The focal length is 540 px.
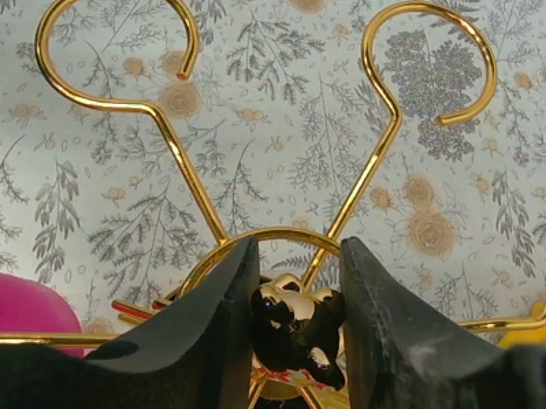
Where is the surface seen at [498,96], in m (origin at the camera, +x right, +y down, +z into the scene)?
(0.237, -0.114, 0.544)

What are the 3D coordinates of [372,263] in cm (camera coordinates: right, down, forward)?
(2.3, 1.3, 12.0)

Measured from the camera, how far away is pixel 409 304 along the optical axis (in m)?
0.095

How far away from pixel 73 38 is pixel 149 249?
0.728 feet

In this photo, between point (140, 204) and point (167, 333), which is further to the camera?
point (140, 204)

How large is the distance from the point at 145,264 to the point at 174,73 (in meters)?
0.186

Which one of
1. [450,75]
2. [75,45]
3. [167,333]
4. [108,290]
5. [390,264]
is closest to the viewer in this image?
[167,333]

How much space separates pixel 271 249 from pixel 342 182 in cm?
9.2

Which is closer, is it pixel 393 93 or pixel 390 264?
pixel 390 264

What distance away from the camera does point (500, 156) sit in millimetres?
521

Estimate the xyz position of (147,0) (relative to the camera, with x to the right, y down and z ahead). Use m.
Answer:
(-0.126, -0.205, 0.536)

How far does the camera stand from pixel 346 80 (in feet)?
1.741

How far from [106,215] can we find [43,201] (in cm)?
5.3

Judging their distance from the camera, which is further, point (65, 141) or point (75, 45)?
point (75, 45)

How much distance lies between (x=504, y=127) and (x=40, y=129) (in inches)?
17.53

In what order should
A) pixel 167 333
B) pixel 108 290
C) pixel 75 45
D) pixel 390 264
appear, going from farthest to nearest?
pixel 75 45, pixel 390 264, pixel 108 290, pixel 167 333

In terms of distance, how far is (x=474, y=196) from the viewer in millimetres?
504

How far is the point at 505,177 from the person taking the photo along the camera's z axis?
51.4 centimetres

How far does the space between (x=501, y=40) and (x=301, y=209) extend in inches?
12.03

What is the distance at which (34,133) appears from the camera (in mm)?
479

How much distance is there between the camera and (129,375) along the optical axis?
43 mm

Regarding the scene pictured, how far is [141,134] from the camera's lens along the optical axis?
19.25 inches

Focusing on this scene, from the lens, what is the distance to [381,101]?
1.727 ft
